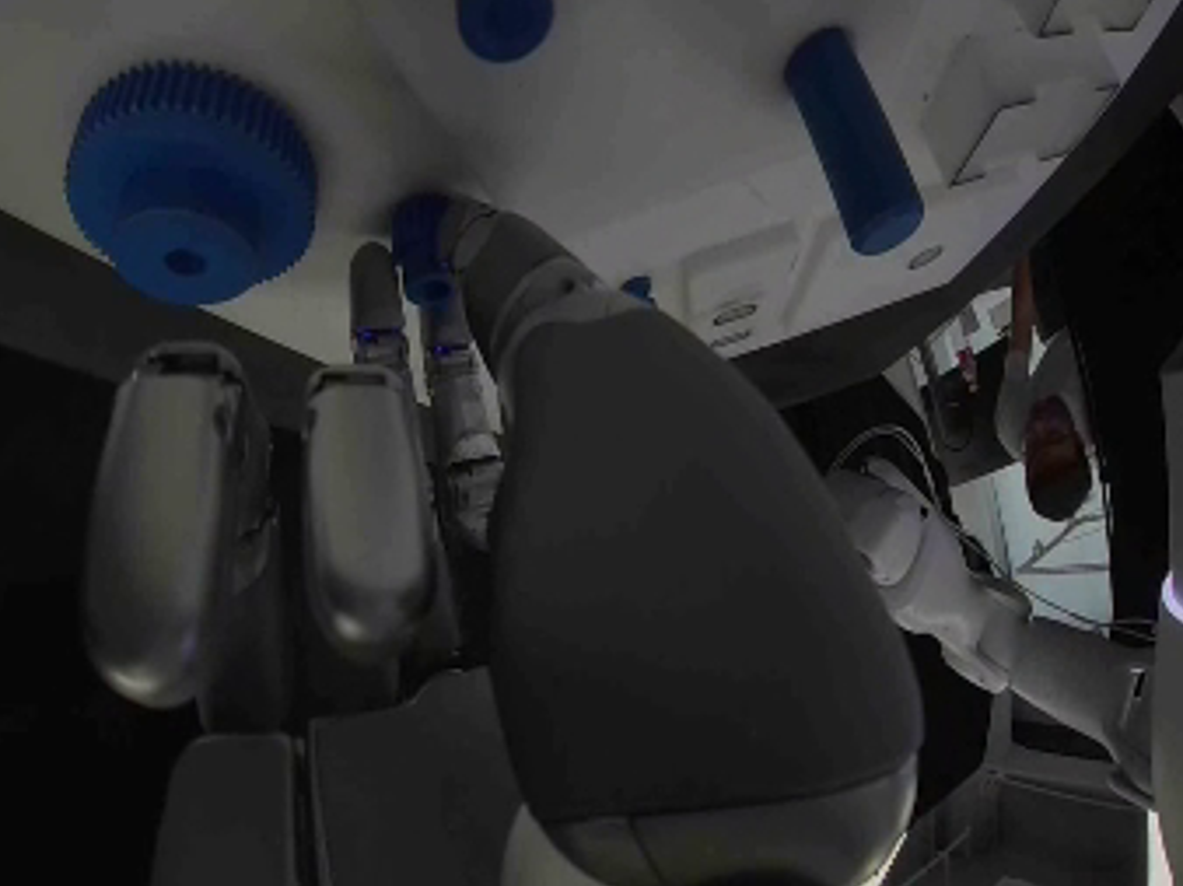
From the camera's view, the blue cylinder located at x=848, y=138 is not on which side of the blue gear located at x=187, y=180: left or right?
left
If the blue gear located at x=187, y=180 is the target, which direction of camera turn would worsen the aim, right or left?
right
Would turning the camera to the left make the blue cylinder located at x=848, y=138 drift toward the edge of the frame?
yes
